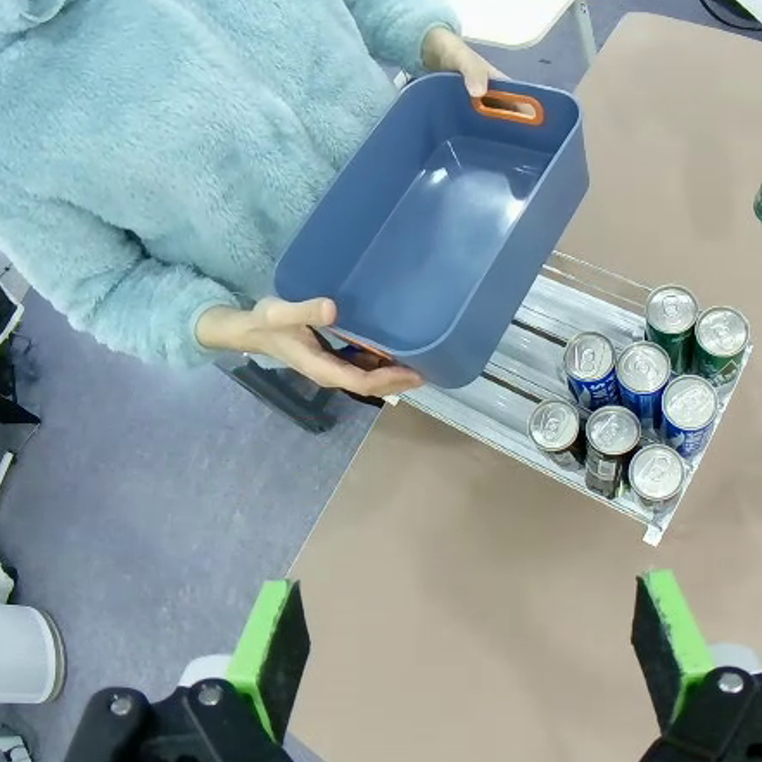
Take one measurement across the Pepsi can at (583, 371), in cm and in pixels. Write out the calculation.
True size ≈ 4.6 cm
Edge pixels: (566, 373), (614, 368)
Apparent size = sqrt((614 - 566)^2 + (373 - 368)^2) = 48 px
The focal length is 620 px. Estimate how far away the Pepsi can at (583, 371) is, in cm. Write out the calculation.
Depth = focal length * true size / apparent size = 620 * 4.6 / 48 = 59.4 cm
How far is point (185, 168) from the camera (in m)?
0.51
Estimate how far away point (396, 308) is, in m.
0.59
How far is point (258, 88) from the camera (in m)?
0.53
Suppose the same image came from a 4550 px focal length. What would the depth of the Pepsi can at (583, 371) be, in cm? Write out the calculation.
Depth = focal length * true size / apparent size = 4550 * 4.6 / 48 = 436.0 cm
